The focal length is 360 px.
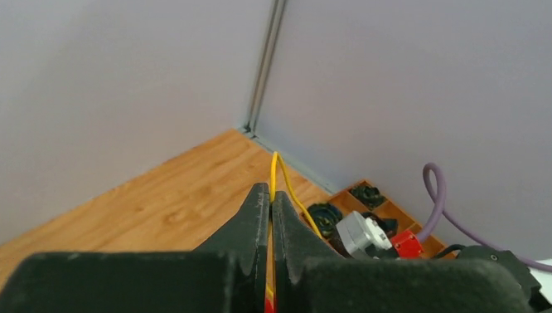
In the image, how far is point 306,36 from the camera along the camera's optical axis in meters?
0.908

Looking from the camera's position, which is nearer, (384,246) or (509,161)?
(384,246)

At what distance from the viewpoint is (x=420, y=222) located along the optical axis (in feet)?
3.033

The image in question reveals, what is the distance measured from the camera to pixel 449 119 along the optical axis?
783 millimetres

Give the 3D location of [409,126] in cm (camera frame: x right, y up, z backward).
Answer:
(31.5, 7.0, -84.3)

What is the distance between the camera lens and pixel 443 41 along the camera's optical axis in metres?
0.726

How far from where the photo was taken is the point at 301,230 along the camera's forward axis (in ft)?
0.318

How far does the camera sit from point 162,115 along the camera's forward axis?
0.816 meters

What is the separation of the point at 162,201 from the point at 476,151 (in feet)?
2.314

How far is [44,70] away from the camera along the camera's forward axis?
0.544 meters

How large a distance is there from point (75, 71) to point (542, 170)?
2.932ft

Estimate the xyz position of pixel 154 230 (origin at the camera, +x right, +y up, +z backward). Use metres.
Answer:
(-0.257, -0.156, -0.754)

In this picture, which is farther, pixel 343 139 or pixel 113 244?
pixel 343 139

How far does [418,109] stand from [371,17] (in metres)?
0.233

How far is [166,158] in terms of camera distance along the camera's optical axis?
91.0 centimetres

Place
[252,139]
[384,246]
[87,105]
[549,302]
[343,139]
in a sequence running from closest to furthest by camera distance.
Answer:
[384,246], [549,302], [87,105], [343,139], [252,139]

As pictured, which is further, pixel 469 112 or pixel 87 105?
pixel 469 112

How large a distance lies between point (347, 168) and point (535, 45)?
50.4 centimetres

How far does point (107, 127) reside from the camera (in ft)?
2.312

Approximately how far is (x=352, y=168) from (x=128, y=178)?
22.77 inches

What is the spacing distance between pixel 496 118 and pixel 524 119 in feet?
0.158

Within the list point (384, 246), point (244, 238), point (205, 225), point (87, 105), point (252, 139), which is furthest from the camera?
point (252, 139)

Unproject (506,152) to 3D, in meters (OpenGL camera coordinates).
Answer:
(0.477, 0.009, -0.739)
